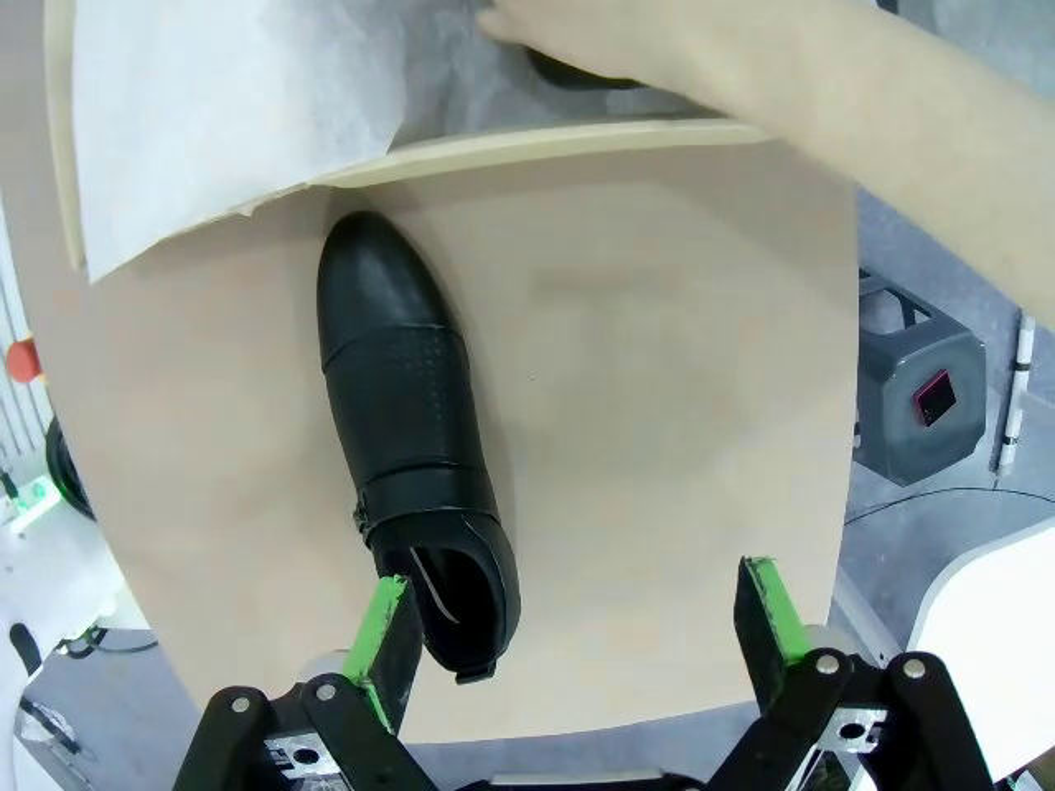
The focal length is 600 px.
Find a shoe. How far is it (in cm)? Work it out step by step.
Pixel: (389, 336)
Opposite edges: (348, 462), (478, 432)
Apparent span = sqrt((478 - 348)^2 + (462 - 432)^2) = 133 px
Real span ≈ 7.4 cm
Depth = focal length * real span / apparent span = 600 * 7.4 / 133 = 33.4 cm
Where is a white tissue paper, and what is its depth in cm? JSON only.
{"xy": [215, 106], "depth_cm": 20.0}
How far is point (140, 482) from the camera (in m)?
0.393
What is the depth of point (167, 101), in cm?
21.2
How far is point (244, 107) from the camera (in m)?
0.197
